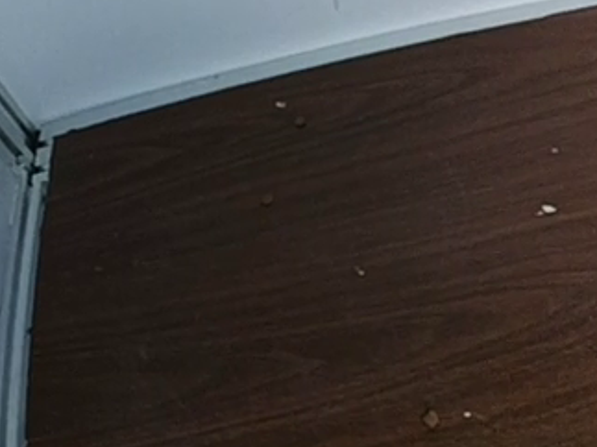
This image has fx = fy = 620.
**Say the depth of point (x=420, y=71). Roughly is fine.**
46 cm or so.

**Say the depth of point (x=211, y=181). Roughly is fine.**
45 cm or so.

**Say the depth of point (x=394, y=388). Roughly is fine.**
34 cm or so.

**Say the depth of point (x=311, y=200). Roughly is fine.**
42 cm or so.

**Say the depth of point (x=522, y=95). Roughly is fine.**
43 cm or so.

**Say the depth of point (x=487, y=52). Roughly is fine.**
46 cm or so.

